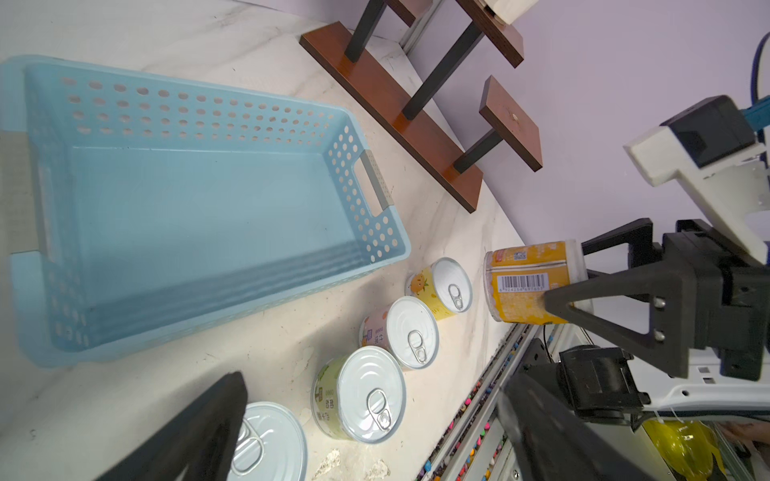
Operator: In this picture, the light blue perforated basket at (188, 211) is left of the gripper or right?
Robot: To bring the tool in line with the light blue perforated basket at (188, 211), nudge it left.
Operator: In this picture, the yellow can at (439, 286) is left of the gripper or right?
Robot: To bring the tool in line with the yellow can at (439, 286), nudge it right.
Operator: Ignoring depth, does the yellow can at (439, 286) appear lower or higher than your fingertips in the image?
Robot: The yellow can at (439, 286) is higher in the image.
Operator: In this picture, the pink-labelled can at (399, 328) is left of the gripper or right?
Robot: To bring the tool in line with the pink-labelled can at (399, 328), nudge it right.
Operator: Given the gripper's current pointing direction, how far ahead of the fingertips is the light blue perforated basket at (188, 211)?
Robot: Along the tool axis, the light blue perforated basket at (188, 211) sits beyond the tool tip by 20.1 centimetres.
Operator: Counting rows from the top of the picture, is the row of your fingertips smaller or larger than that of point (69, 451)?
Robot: The row number is smaller for the fingertips.
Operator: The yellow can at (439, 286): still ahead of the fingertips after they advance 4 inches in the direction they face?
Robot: Yes.
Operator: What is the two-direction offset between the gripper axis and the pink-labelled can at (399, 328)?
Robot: The in-plane displacement from the gripper axis to the pink-labelled can at (399, 328) amounts to 2.4 centimetres right and 13.0 centimetres down.
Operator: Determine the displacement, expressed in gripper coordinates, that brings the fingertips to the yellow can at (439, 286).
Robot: Using the gripper's own axes, the move from the fingertips to the yellow can at (439, 286) is 8.2 centimetres right, 12.9 centimetres down and 23.1 centimetres forward.
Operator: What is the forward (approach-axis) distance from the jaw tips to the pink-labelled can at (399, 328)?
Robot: The fingertips would draw level with the pink-labelled can at (399, 328) after a forward move of 16.1 centimetres.
